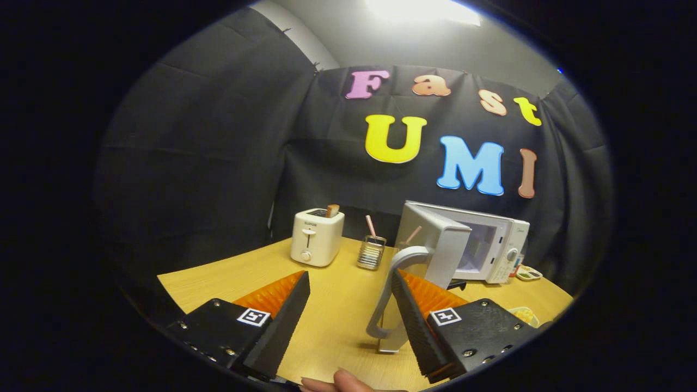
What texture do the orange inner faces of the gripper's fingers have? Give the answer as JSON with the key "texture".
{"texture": "ridged"}

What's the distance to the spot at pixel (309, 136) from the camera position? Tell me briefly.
Close to 92.6 centimetres.

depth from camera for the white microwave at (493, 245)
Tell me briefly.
38.9 centimetres, roughly.

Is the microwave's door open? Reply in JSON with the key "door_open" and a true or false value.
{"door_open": true}

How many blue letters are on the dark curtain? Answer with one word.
One

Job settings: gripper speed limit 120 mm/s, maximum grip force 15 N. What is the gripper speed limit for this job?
The gripper speed limit is 120 mm/s.

